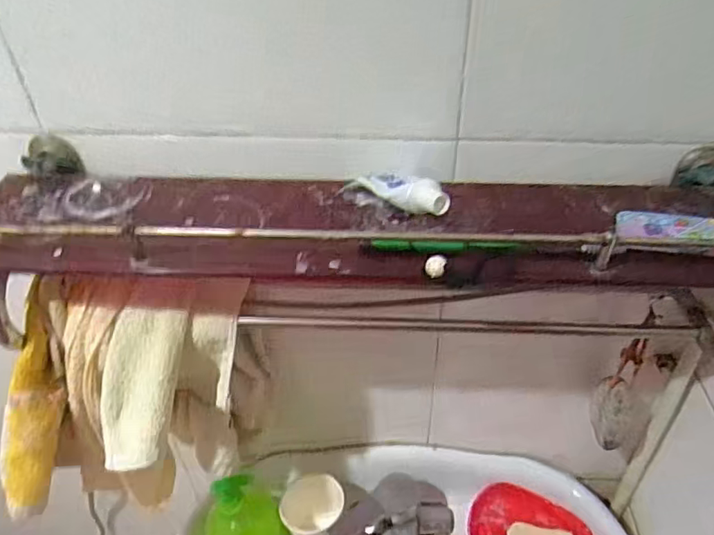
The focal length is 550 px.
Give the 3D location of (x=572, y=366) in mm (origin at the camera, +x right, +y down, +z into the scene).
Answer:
(293, 135, 736)

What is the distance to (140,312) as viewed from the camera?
439 millimetres

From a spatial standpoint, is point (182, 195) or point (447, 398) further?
point (447, 398)

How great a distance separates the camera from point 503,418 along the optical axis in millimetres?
817

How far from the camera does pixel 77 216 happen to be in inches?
16.55

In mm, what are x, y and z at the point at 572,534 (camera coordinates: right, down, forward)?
(266, 329, 666)

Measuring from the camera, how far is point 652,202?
0.409 meters

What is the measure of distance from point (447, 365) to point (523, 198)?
0.470m

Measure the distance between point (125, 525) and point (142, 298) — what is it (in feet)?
2.517

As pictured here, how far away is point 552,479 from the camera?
693mm

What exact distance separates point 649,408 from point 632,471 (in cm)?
10.8

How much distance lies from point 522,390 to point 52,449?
594 mm

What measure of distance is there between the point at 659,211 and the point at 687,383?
26.1 centimetres

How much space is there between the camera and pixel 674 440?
1.969 ft

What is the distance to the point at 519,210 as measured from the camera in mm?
412

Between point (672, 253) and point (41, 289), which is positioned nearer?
point (672, 253)

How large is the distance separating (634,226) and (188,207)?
32.3 centimetres

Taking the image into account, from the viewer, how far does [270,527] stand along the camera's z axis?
2.090 ft

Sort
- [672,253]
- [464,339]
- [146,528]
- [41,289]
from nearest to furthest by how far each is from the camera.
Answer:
[672,253] → [41,289] → [464,339] → [146,528]

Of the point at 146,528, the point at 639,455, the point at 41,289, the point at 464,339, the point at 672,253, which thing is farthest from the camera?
the point at 146,528

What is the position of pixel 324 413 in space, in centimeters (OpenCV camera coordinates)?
(-3.9, 17.9, 68.3)

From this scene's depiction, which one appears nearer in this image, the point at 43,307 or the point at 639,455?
the point at 43,307

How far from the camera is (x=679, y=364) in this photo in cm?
55.9
